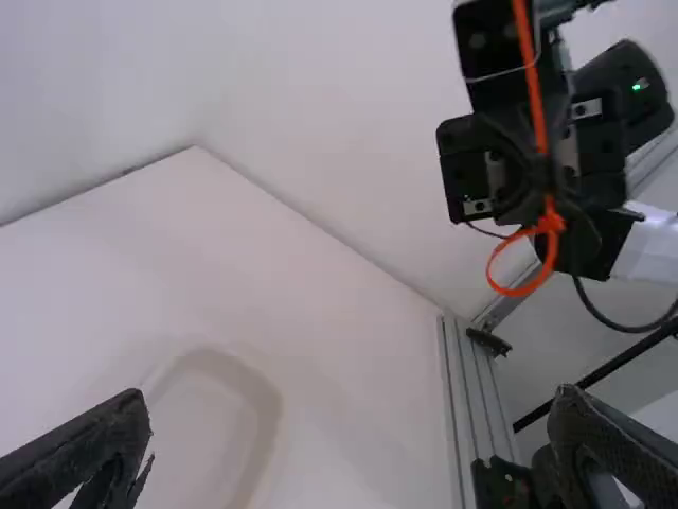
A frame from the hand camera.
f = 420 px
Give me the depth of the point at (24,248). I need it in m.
Depth: 0.479 metres.
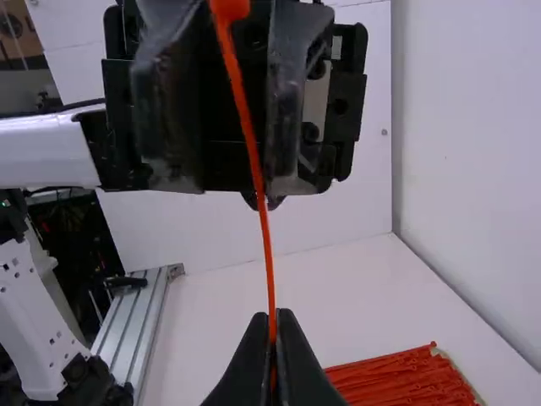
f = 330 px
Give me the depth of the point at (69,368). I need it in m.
Depth: 0.401 metres.
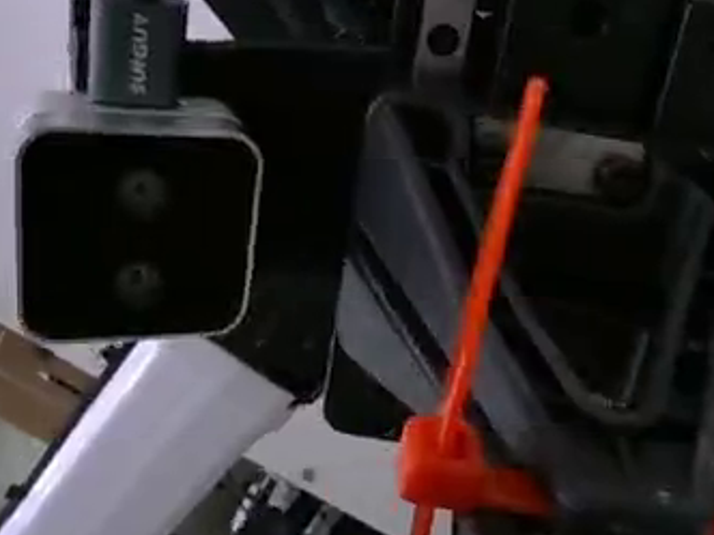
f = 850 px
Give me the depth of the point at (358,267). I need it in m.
Depth: 0.149 metres.
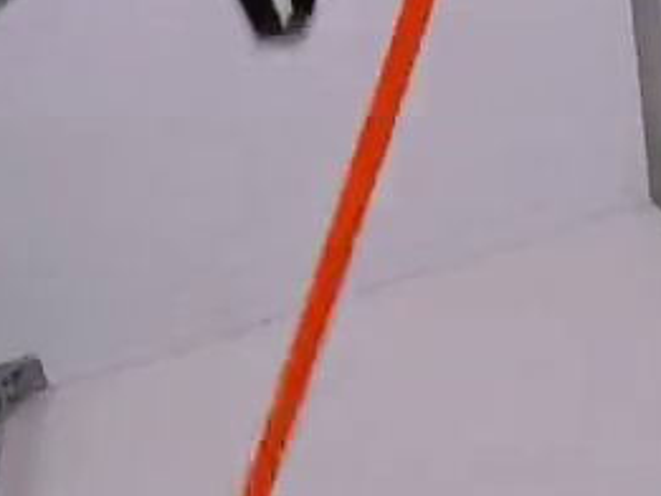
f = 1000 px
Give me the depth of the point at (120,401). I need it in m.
Depth: 0.895 metres.
